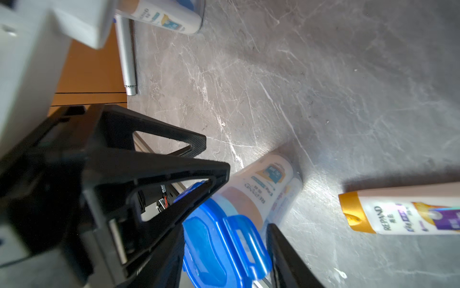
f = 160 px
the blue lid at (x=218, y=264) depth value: 12.3 centimeters
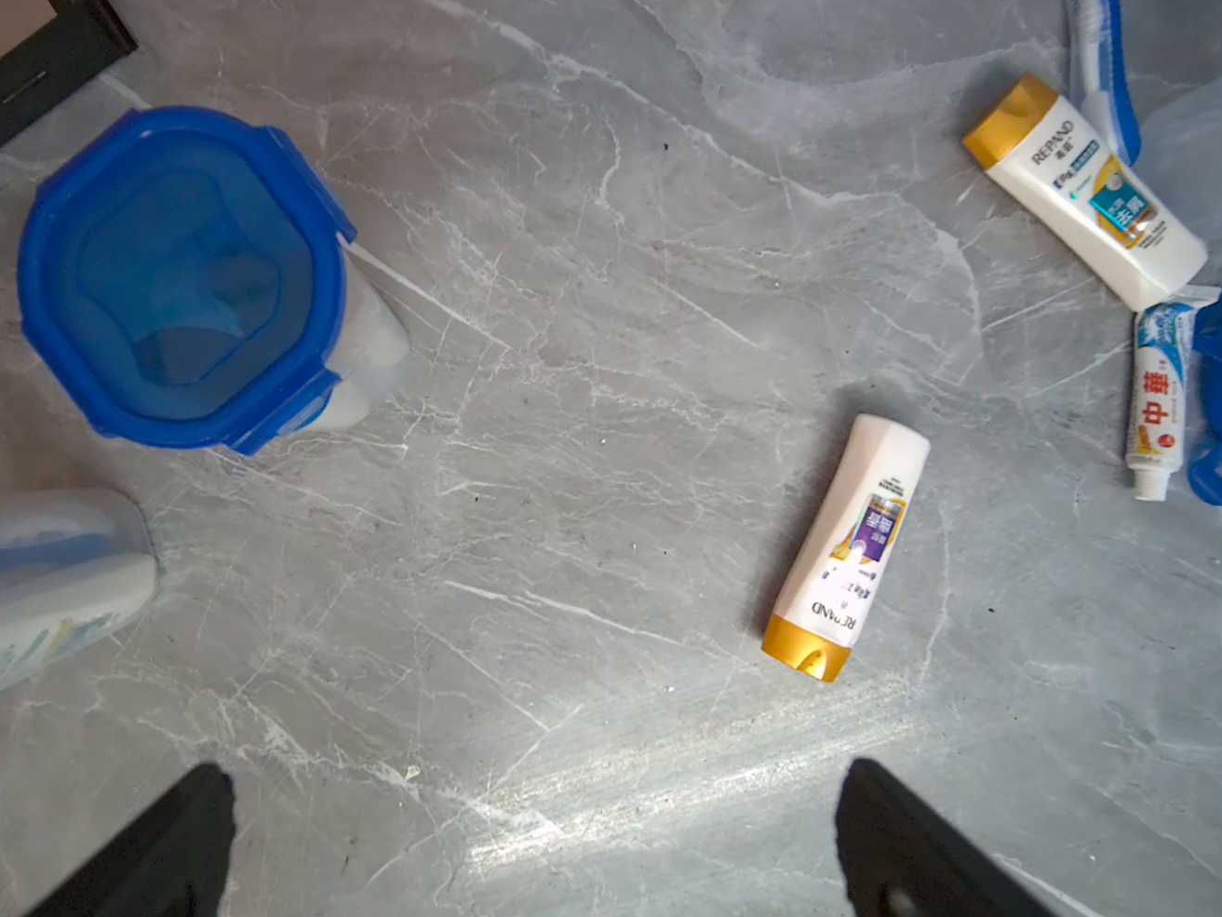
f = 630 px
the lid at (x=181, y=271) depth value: 16.9 centimeters
